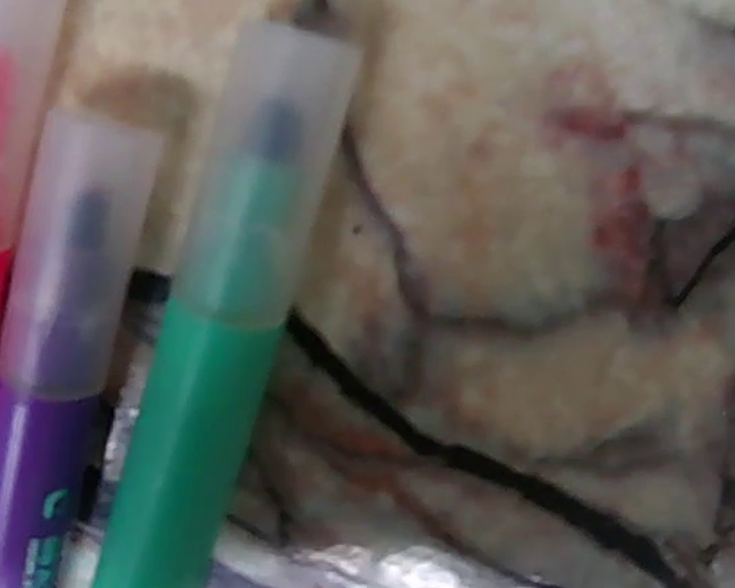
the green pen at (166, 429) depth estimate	4 inches.
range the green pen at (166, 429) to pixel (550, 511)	2 inches.
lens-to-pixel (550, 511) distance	5 inches.
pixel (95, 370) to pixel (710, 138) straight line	3 inches.
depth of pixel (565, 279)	5 inches.
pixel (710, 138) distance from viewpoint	4 inches.
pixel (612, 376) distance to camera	5 inches.
